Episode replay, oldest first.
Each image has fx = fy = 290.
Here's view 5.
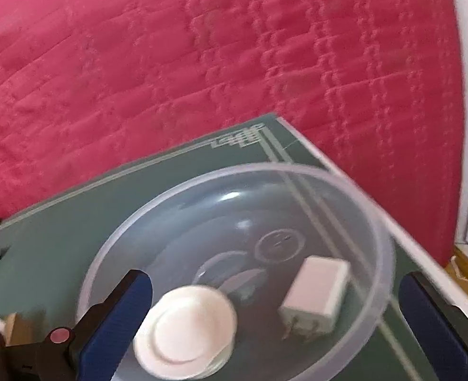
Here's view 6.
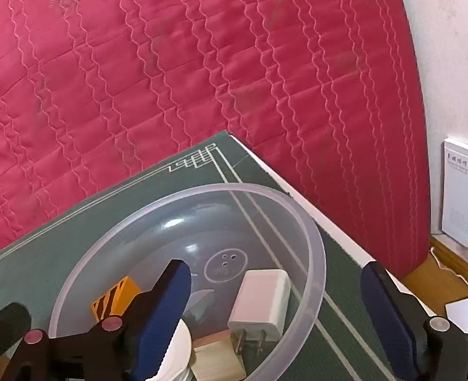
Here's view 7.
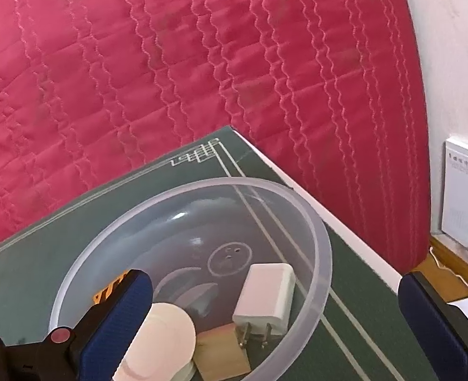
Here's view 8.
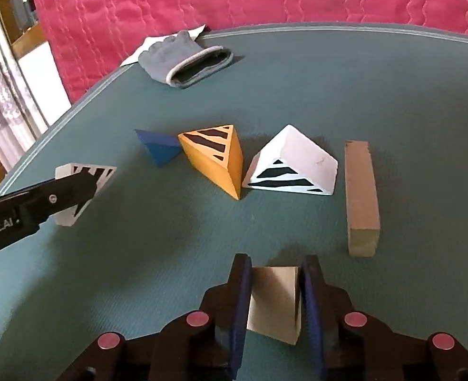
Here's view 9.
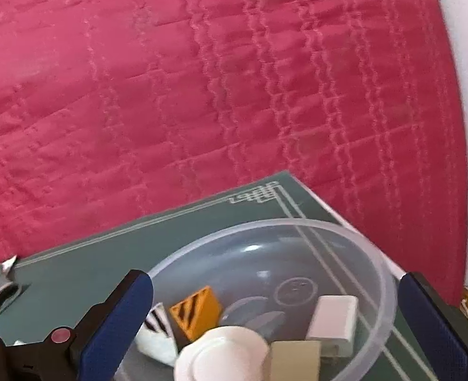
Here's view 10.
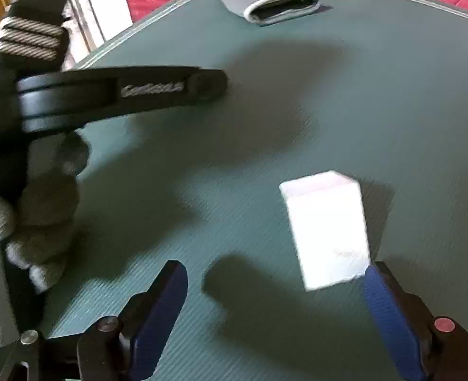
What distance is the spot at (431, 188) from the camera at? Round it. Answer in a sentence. That's 5 inches.
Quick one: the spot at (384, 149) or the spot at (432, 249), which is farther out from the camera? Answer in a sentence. It's the spot at (384, 149).
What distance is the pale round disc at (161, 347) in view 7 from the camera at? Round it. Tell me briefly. 6 inches.
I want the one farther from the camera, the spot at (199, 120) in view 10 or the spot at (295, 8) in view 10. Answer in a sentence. I'd go with the spot at (295, 8) in view 10.
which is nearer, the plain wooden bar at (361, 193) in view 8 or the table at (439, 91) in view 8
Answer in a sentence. The plain wooden bar is nearer.
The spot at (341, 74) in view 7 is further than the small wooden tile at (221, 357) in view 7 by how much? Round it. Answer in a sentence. It's 15 inches farther away.
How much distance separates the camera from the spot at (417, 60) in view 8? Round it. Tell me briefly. 10 inches.
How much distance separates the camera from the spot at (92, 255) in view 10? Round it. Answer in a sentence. I'd say 6 inches.
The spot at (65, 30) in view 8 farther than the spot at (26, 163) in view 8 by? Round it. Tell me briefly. Something like 11 inches.
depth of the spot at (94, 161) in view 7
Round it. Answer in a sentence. That's 19 inches.
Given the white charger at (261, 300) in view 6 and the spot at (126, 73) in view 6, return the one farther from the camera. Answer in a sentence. It's the spot at (126, 73) in view 6.
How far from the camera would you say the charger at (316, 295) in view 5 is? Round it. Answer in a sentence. Its depth is about 6 inches.
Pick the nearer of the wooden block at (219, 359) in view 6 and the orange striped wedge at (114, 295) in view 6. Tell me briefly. Closer: the wooden block
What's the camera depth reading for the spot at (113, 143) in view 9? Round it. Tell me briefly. 20 inches.
